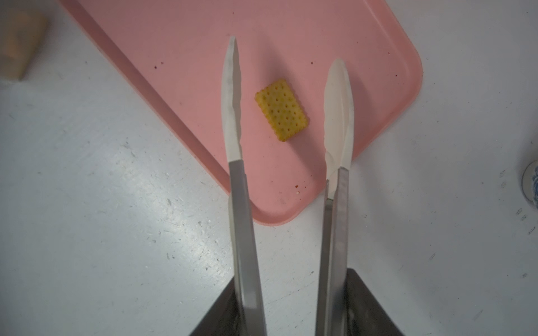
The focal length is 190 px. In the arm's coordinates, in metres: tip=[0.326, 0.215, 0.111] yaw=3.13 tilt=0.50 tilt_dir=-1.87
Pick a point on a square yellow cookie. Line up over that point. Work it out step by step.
Square yellow cookie: at (275, 98)
Where the gripper would land: (269, 230)
Offset right in the image ≈ 0.003 m
Offset up in the image ≈ 0.116 m
Image right, in the arm's axes = (cos(yaw), sin(yaw)) = (cos(3.13), sin(3.13)) = (-1.000, 0.012)
Image up, in the arm's axes = (-sin(yaw), cos(yaw)) = (-0.012, -1.000)
Move = offset right × image right + offset up × image up = 0.003 × (-1.000, 0.012) + 0.116 × (-0.012, -1.000) = (-0.004, -0.116) m
Target = tip + move = (0.326, 0.215) + (-0.004, -0.116) = (0.322, 0.099) m
Length of the move = √((-0.004)² + (-0.116)²) = 0.116 m
Lined up before the move (within 0.02 m)? 0.116 ≥ 0.02, so no
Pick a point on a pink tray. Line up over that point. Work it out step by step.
Pink tray: at (163, 40)
Where the gripper would land: (269, 230)
Offset right in the image ≈ -0.099 m
Offset up in the image ≈ 0.163 m
Image right, in the arm's axes = (cos(yaw), sin(yaw)) = (cos(3.13), sin(3.13)) = (-1.000, 0.012)
Image up, in the arm's axes = (-sin(yaw), cos(yaw)) = (-0.012, -1.000)
Move = offset right × image right + offset up × image up = -0.099 × (-1.000, 0.012) + 0.163 × (-0.012, -1.000) = (0.097, -0.164) m
Target = tip + move = (0.326, 0.215) + (0.097, -0.164) = (0.423, 0.051) m
Length of the move = √(0.097² + (-0.164)²) = 0.191 m
Lined up before the move (within 0.02 m)? 0.191 ≥ 0.02, so no
